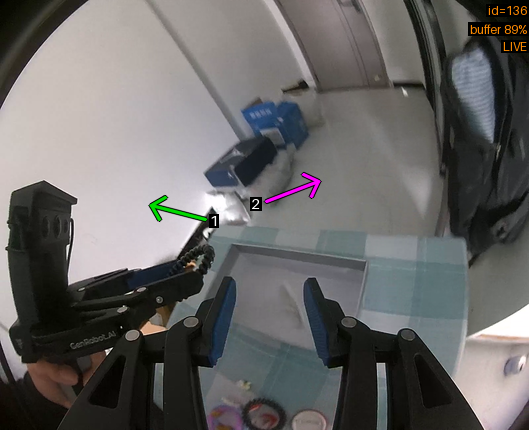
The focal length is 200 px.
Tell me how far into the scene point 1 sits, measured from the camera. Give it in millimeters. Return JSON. {"answer_mm": 882}
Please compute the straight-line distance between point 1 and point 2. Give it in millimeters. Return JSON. {"answer_mm": 866}
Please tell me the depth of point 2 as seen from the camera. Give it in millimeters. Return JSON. {"answer_mm": 1035}
